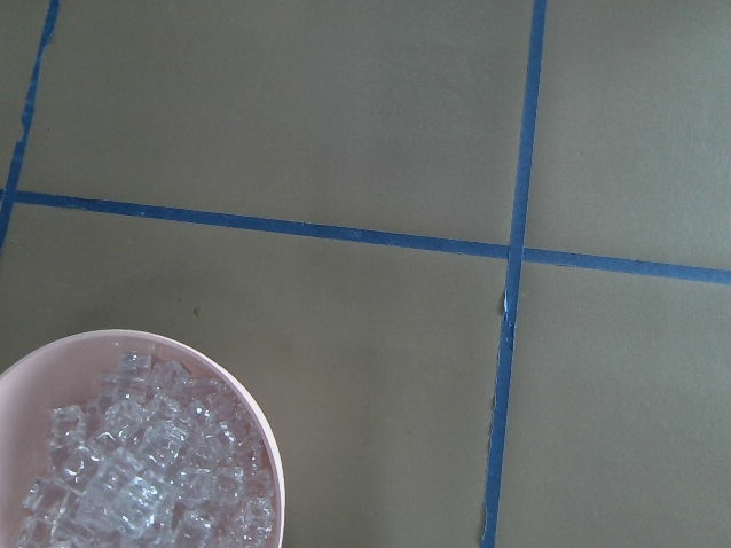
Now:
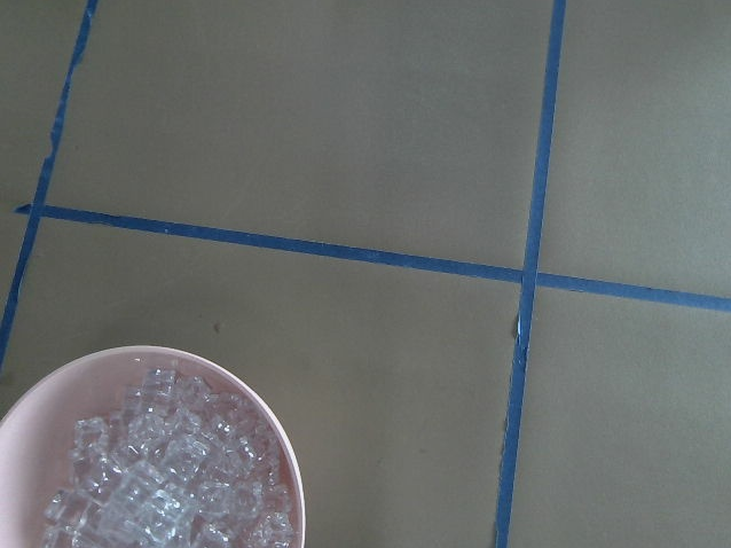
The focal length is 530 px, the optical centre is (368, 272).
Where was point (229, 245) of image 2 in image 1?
[207, 227]
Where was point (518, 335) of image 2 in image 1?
[505, 312]
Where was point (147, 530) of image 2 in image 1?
[124, 517]
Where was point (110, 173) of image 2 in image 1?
[83, 156]
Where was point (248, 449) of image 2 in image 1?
[228, 434]
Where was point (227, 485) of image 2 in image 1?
[207, 471]
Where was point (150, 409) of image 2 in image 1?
[127, 396]
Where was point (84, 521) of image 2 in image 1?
[63, 510]
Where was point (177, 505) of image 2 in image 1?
[154, 491]
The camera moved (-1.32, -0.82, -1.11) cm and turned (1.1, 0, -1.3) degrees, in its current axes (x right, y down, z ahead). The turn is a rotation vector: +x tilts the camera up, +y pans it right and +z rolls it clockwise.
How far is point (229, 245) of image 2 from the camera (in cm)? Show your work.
Match in image 1: (207, 227)
Lens distortion: small
Corrected for the turn = (207, 227) rotated by (-1.1, 0, 1.3) degrees = (208, 234)
Disparity in x = 208 − 229 = -21 px
Pixels from centre = 208 − 368 = -160 px
Depth = (focal length × move right − pixels from centre × move ahead) / disparity = (530 × (-1.32) − (-160) × (-1.11)) / (-21) = (-699.6 − 177.6) / (-21) = -877.2 / (-21) = 41.8 cm
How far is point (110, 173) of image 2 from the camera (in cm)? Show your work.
Match in image 1: (83, 156)
Lens distortion: small
Corrected for the turn = (83, 156) rotated by (-1.1, 0, 1.3) degrees = (87, 160)
Disparity in x = 87 − 110 = -23 px
Pixels from centre = 87 − 368 = -281 px
Depth = (focal length × move right − pixels from centre × move ahead) / disparity = (530 × (-1.32) − (-281) × (-1.11)) / (-23) = (-699.6 − 311.91) / (-23) = -1011.51 / (-23) = 44.0 cm
